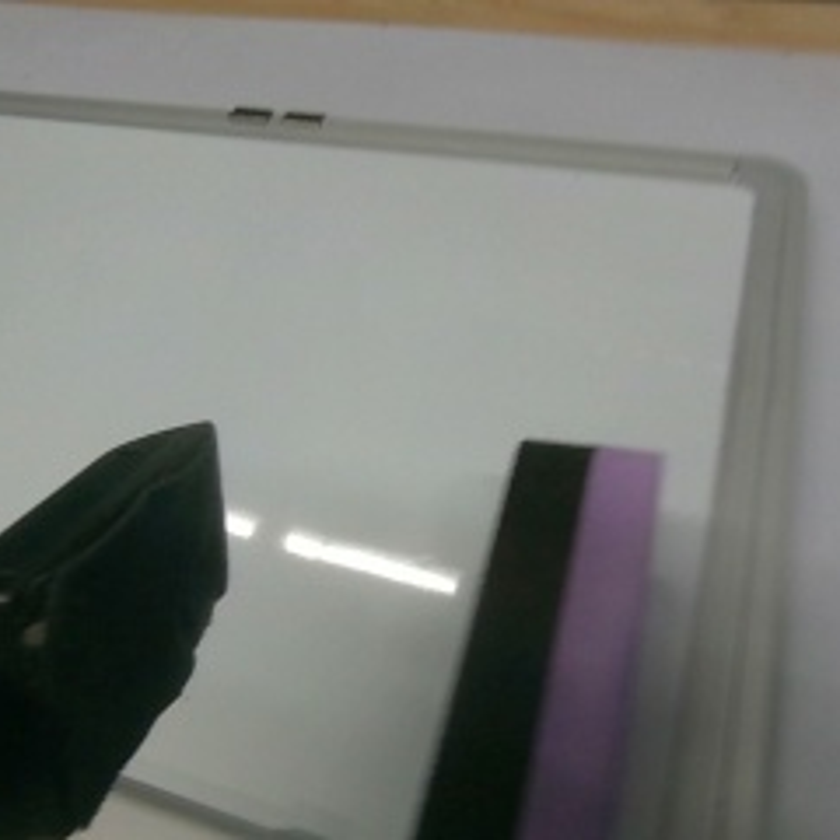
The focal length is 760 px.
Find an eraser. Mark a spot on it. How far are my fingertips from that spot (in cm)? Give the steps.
Where the fingertips would meet: pixel (545, 463), depth ≈ 11.2 cm
Eraser: pixel (568, 645), depth ≈ 12.6 cm
Ahead = object depth - fingertip depth = 12.6 - 11.2 = 1.4 cm
Right of the fingertips ≈ 0.5 cm
Down from the fingertips ≈ 3.1 cm
Total distance = sqrt(ahead^2 + right^2 + down^2) = sqrt(1.4^2 + 0.5^2 + 3.1^2) = 3.4 cm
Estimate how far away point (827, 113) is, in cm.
30.3
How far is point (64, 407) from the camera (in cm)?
23.4
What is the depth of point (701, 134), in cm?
29.9
